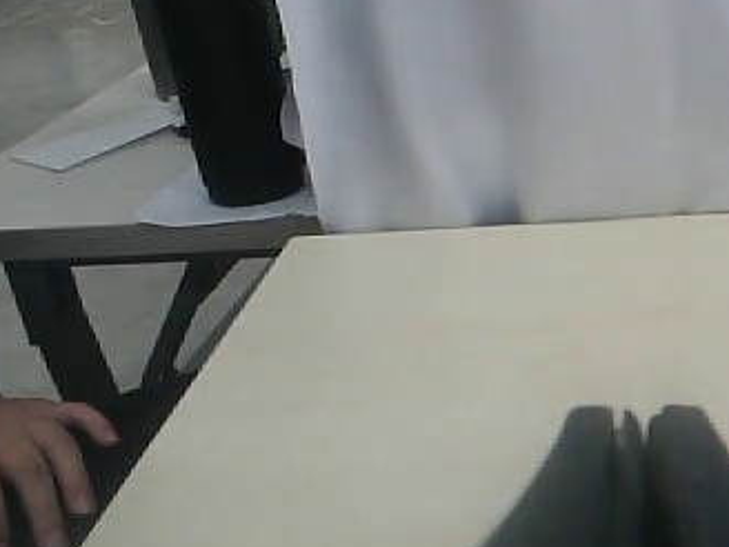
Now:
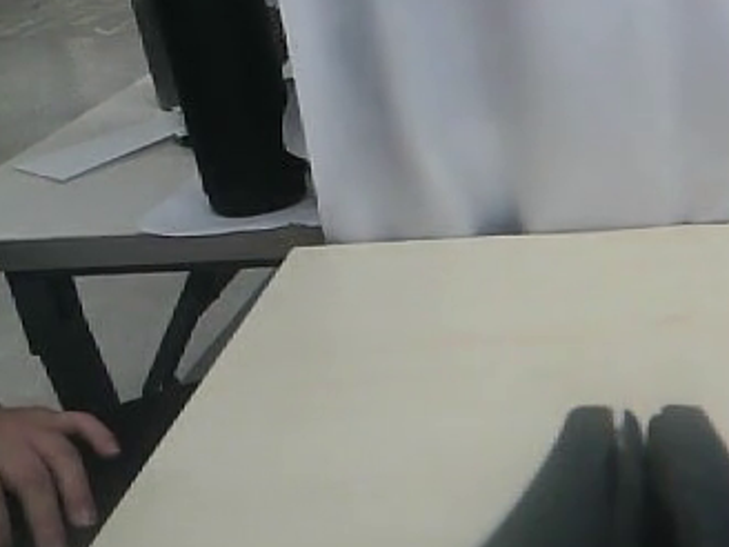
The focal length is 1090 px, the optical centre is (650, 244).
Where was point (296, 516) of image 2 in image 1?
[295, 505]
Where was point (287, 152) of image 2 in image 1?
[285, 142]
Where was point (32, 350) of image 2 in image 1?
[30, 340]
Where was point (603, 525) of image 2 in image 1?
on the gripper
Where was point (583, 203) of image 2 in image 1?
[581, 193]
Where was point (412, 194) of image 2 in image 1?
[410, 184]
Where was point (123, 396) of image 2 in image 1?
[122, 387]
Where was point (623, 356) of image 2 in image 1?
[621, 346]
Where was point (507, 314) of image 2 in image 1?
[506, 304]
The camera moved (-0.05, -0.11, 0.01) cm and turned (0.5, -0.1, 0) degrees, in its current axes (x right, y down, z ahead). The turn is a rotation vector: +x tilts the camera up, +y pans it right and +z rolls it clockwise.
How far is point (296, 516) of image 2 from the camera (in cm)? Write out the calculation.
Match in image 1: (295, 505)
Lens distortion: small
With the camera's turn undone = (295, 505) rotated by (-0.5, 0.1, 0) degrees = (296, 515)
Disparity in y = 515 - 516 = -1 px, too small to triangulate
Depth by eye ≈ 48.8 cm
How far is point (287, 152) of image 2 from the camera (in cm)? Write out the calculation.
Match in image 1: (285, 142)
Lens distortion: small
With the camera's turn undone = (285, 142) rotated by (-0.5, 0.1, 0) degrees = (287, 152)
Disparity in x = 287 - 287 = 0 px, too small to triangulate
Depth by eye ≈ 83.5 cm
